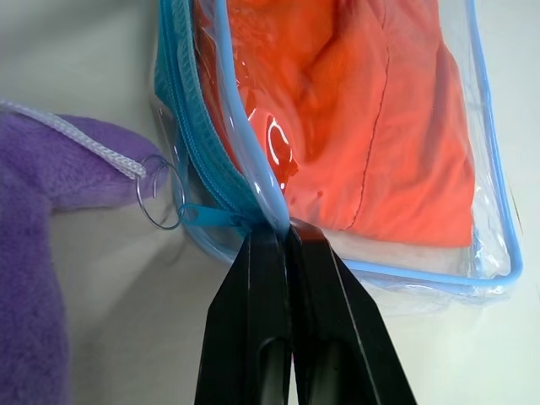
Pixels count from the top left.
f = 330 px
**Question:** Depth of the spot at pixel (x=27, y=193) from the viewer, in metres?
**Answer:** ~0.079 m.

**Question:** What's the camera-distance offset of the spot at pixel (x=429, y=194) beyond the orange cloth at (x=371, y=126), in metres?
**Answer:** ~0.022 m.

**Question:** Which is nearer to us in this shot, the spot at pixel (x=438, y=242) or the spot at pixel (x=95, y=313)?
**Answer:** The spot at pixel (x=95, y=313).

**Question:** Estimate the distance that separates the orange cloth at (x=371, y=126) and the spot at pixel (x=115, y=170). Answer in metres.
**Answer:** ~0.104 m.

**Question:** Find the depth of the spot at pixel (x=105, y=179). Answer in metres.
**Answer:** ~0.093 m.

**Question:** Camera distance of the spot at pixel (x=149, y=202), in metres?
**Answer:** ~0.110 m.

